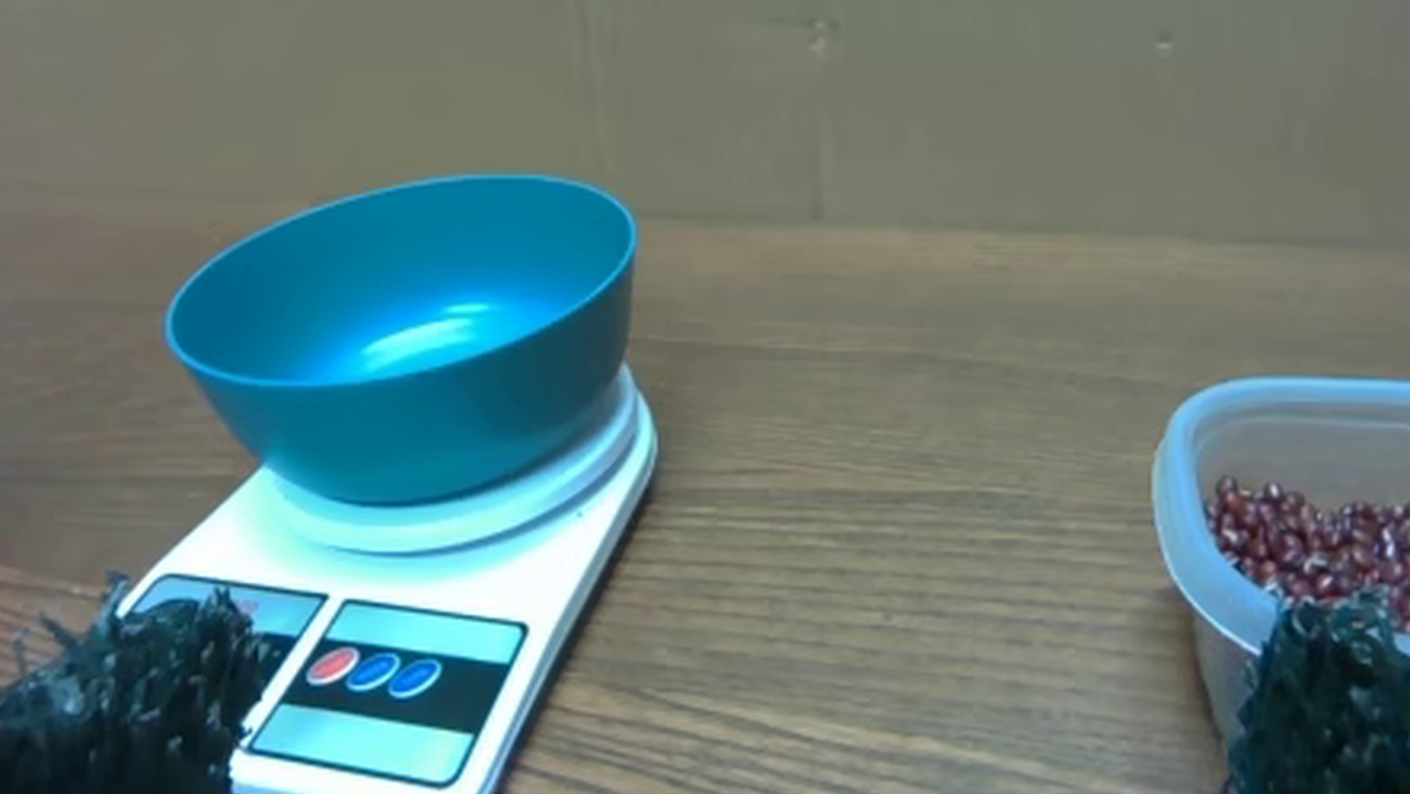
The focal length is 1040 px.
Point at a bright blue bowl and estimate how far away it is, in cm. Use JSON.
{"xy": [397, 333], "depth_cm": 45.0}
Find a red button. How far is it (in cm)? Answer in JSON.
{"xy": [339, 661], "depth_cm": 31.8}
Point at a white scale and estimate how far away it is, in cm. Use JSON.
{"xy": [425, 597], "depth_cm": 33.7}
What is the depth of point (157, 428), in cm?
48.6
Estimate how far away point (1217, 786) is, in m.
0.280
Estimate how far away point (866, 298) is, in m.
0.554
